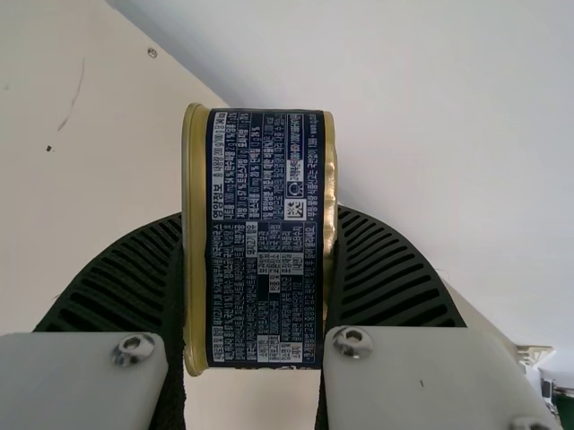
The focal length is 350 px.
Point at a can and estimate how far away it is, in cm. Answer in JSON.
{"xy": [260, 167], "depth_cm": 10.5}
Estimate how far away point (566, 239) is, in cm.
84.1
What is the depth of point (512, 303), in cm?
121.3
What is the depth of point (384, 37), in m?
0.516
